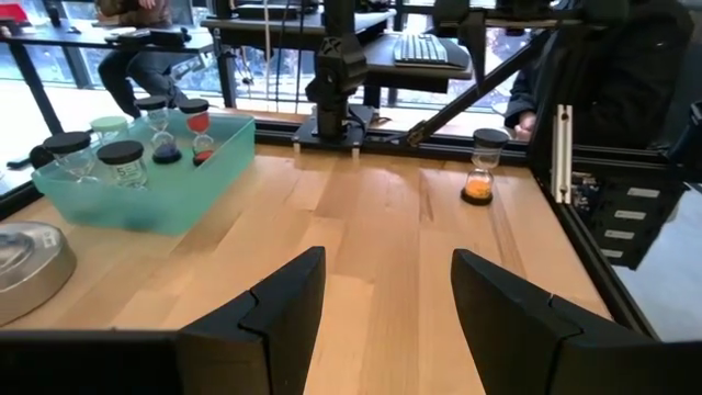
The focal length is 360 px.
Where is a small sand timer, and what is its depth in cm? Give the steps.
Location: (490, 138)
Edges: (476, 204), (492, 130)
Span in the image = sqrt((492 - 476)**2 + (204 - 130)**2) = 76 px
Physical span ~ 10.5 cm
Depth = focal length * physical span / span in the image = 360 * 10.5 / 76 = 49.7 cm
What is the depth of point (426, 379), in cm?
28.7
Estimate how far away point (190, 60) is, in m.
2.778
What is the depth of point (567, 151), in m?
0.526
